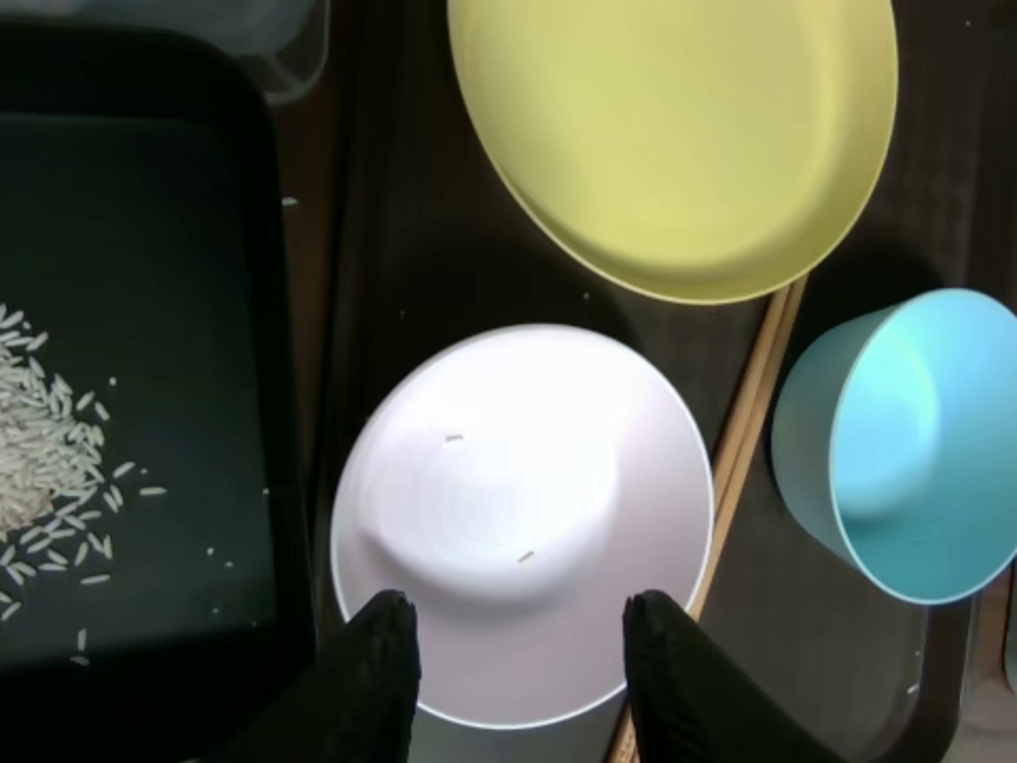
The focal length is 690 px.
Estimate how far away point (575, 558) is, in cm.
25.2
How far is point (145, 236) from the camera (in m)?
0.20
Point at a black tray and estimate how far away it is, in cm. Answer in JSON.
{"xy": [102, 198], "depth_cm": 19.8}
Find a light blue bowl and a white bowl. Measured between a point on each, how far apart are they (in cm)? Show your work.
Light blue bowl: at (914, 435), depth ≈ 30.6 cm
White bowl: at (522, 511), depth ≈ 24.7 cm
Difference in the image plane ≈ 17.7 cm
Depth difference = 30.6 − 24.7 = 5.9 cm
Total distance = √(difference in the image plane² + depth difference²) = √(17.7² + 5.9²) = 18.7 cm
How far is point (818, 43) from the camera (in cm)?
27.6
